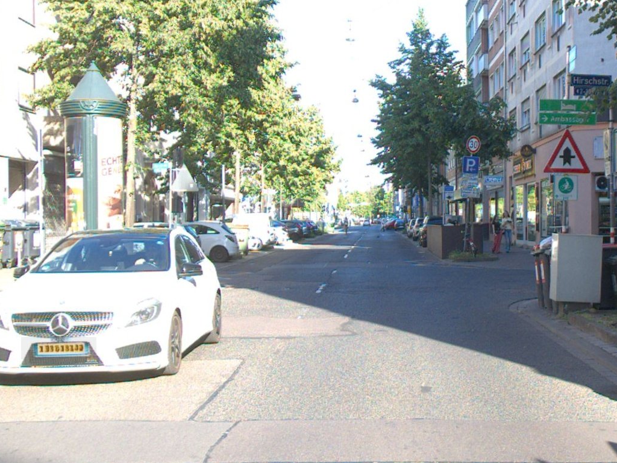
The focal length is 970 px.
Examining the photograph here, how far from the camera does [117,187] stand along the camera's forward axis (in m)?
26.2

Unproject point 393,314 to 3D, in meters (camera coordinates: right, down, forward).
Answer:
(1.37, 1.28, 15.63)

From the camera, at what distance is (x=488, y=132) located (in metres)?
36.0

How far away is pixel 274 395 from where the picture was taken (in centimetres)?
868

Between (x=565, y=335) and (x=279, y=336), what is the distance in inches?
153

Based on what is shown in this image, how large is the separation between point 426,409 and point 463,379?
1577 millimetres

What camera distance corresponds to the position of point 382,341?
12.3 m

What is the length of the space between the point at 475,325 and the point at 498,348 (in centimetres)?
266

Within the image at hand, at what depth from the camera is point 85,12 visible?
29098 mm

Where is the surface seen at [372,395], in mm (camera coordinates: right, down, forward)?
(565, 1373, 8523)

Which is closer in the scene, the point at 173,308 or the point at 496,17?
the point at 173,308

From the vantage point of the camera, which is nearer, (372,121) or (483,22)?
(483,22)

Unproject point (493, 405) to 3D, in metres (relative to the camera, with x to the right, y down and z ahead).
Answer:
(1.58, 1.41, 8.20)

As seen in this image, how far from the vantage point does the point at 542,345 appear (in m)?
12.1

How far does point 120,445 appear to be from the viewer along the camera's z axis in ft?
22.2

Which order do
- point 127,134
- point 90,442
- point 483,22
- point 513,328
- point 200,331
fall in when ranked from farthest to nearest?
point 483,22
point 127,134
point 513,328
point 200,331
point 90,442

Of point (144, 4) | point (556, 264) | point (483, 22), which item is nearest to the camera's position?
point (556, 264)

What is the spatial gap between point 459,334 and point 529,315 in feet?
9.78

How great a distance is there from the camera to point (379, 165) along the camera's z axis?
7586 cm

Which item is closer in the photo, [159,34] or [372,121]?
[159,34]

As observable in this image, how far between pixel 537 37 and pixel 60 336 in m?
35.4

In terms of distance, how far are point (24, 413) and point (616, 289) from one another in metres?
10.2

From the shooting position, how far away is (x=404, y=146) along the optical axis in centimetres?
6262
